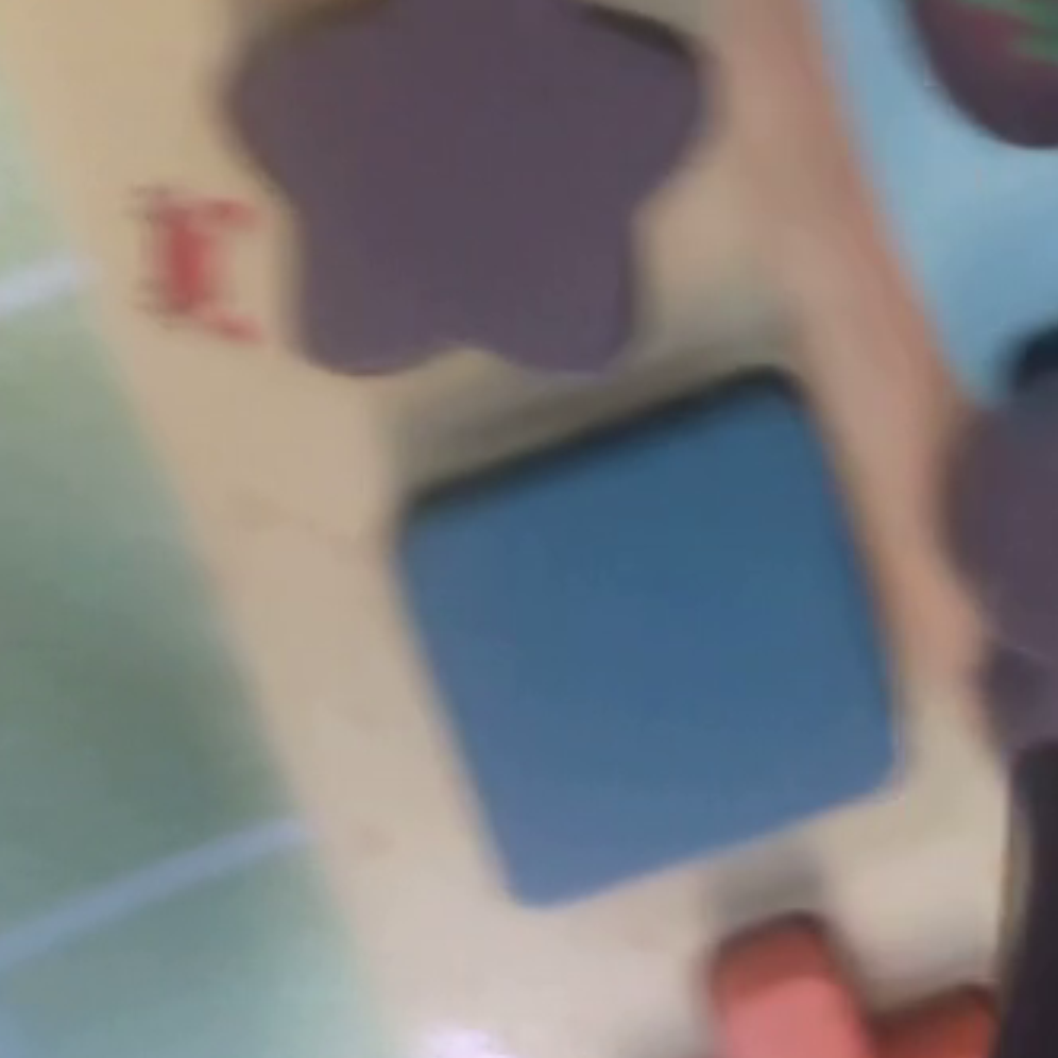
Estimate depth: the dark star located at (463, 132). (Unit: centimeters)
13.4

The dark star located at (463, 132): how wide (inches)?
1.2

